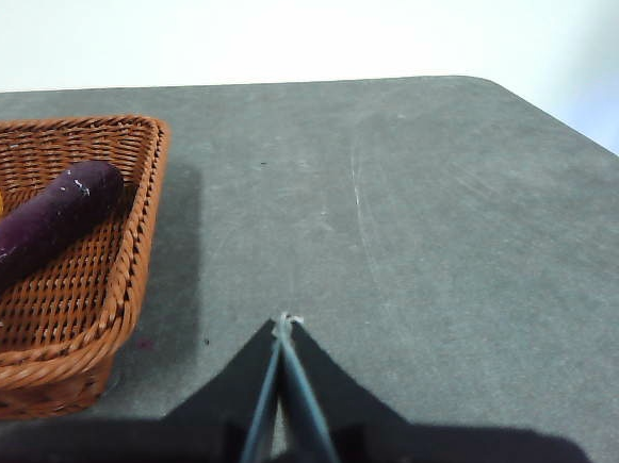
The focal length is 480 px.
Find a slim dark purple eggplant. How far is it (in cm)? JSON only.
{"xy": [80, 198], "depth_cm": 33.5}
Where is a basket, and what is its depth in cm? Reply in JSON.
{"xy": [68, 315], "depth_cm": 28.8}
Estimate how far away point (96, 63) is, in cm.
68.0
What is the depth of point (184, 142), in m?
0.54
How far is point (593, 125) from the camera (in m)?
0.83
